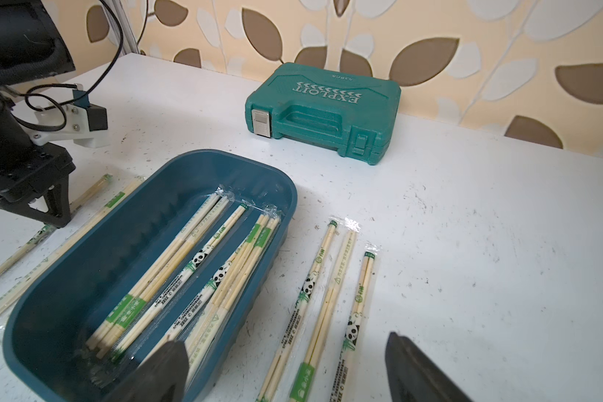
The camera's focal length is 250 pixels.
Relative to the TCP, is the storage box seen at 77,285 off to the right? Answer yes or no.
no
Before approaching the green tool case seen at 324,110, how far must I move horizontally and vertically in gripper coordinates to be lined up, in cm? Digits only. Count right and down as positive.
[6.9, -5.2]
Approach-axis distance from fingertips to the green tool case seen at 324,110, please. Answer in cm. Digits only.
37.7
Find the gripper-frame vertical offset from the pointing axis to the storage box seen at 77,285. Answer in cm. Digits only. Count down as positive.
6.9
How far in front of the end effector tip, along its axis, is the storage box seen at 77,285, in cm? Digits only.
11.5
